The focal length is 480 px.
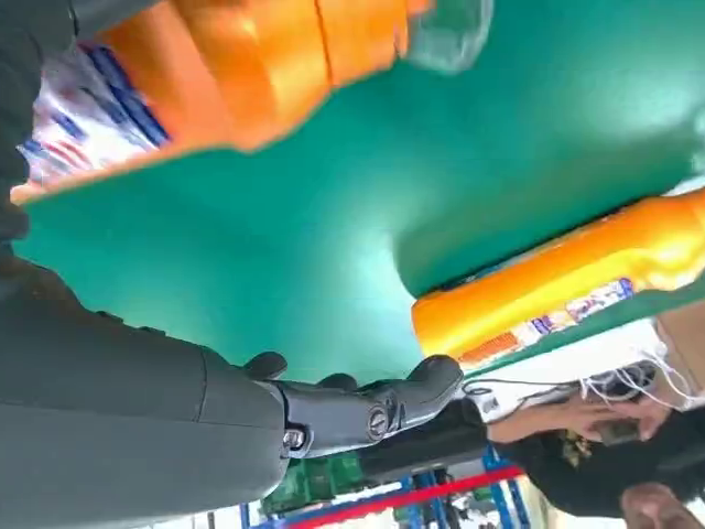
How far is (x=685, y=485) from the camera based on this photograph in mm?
1128

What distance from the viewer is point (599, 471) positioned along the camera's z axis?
115.9 centimetres

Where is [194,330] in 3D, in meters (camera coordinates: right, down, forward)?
(-0.145, 0.060, 0.435)

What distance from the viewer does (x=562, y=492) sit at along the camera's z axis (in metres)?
1.192

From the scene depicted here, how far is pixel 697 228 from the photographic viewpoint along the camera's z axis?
1.114ft

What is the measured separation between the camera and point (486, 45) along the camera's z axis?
22.2cm

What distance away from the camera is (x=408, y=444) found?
87.7 centimetres

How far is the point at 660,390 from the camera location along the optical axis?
0.771m

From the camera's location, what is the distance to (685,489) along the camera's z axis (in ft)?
3.710

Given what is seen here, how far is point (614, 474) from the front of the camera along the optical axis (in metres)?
1.144
